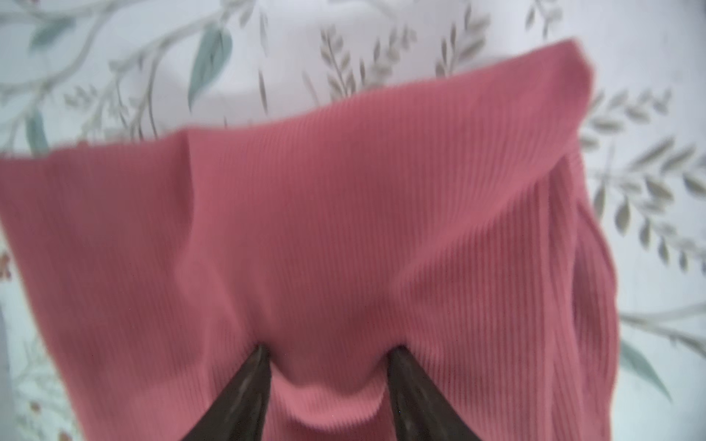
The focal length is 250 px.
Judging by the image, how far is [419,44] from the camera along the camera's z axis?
0.296ft

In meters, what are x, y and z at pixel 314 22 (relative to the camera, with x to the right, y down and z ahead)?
(-0.007, -0.071, 0.095)

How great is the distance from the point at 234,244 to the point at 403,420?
0.081 m

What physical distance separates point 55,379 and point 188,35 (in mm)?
191

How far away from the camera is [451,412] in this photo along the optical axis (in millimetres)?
61

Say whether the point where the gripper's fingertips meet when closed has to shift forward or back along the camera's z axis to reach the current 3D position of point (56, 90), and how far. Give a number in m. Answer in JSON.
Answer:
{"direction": "forward", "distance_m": 0.022}

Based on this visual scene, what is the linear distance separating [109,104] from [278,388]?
0.138 m

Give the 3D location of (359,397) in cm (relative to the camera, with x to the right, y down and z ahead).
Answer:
(1.0, 6.2, 9.2)

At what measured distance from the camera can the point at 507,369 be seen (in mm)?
81

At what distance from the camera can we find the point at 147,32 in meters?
0.106

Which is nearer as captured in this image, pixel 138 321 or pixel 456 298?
pixel 456 298

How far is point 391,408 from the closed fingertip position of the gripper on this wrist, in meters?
0.027

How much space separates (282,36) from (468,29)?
0.069 metres

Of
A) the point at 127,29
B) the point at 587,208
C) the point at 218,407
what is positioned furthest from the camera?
the point at 127,29

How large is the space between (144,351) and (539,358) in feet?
0.488

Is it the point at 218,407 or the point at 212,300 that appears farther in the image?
the point at 212,300

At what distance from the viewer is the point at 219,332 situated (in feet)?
0.323

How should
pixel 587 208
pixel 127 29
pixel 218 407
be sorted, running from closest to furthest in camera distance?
1. pixel 218 407
2. pixel 587 208
3. pixel 127 29

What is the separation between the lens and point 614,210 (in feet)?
0.287

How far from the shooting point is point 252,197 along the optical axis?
92mm

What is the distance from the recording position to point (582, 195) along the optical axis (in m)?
0.084

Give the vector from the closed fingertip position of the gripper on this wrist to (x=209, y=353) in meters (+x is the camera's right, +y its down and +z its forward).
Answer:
(-0.049, 0.000, 0.006)

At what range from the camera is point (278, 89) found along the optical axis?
0.329 ft

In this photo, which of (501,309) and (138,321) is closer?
(501,309)

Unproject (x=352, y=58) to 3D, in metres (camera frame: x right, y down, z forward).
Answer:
(0.007, -0.057, 0.094)

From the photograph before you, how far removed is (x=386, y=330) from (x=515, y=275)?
0.046m

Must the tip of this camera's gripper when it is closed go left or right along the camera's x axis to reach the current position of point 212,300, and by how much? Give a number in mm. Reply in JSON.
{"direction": "left", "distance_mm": 48}
